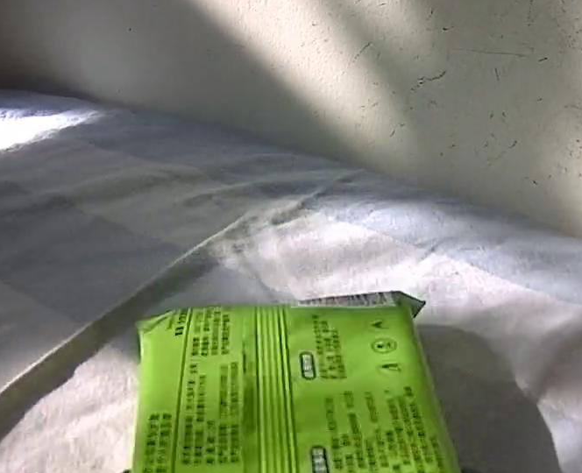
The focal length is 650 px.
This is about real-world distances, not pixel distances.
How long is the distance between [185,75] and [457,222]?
0.204 m

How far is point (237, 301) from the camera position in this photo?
0.232 metres

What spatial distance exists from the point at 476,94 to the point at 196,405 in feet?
0.711

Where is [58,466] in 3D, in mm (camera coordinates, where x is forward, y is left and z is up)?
(165, 65, -62)

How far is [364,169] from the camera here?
339 mm

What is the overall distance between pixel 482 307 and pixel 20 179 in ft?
0.836

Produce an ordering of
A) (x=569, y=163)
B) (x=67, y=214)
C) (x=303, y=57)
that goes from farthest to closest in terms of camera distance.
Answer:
1. (x=303, y=57)
2. (x=67, y=214)
3. (x=569, y=163)

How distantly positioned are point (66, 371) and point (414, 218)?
0.540 feet

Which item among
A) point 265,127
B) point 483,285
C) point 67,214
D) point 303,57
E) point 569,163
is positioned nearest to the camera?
point 483,285

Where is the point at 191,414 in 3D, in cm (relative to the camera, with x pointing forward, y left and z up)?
(12.7, 2.0, -3.6)

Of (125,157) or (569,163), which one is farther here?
(125,157)

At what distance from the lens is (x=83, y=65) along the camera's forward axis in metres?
0.456

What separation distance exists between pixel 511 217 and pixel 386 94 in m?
0.087

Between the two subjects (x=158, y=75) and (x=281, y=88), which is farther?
(x=158, y=75)

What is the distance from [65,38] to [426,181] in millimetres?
296

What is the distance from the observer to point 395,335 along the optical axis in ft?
0.483

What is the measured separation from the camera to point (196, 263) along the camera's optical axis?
0.254 m

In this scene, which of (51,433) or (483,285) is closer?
(51,433)

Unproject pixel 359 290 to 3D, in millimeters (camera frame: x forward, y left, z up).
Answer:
(238, -25, -20)

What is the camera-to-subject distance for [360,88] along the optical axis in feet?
1.078

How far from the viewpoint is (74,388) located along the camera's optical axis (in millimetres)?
192

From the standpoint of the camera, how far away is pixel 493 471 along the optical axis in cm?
15.9

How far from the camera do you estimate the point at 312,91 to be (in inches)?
13.71
